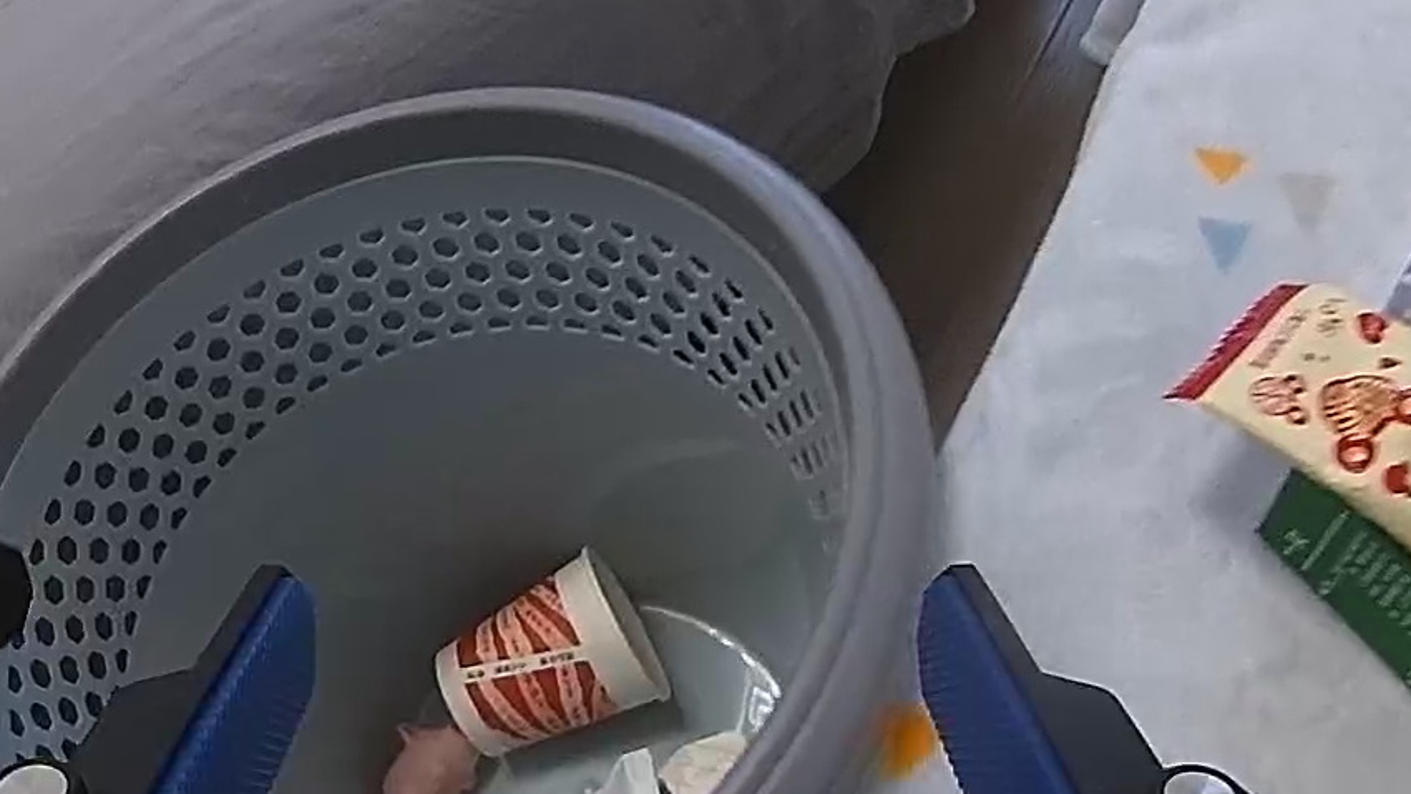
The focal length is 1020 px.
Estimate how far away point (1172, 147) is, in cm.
24.6
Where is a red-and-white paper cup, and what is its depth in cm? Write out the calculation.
Location: (570, 656)
Opposite edges: (512, 601), (577, 730)
Size in pixels = sqrt((577 - 512)^2 + (730 - 601)^2) = 144 px
Actual size ≈ 6.0 cm
Distance = focal length * actual size / size in pixels = 1020 * 6.0 / 144 = 42.5 cm
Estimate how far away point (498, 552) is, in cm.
42.2
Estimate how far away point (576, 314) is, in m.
0.34
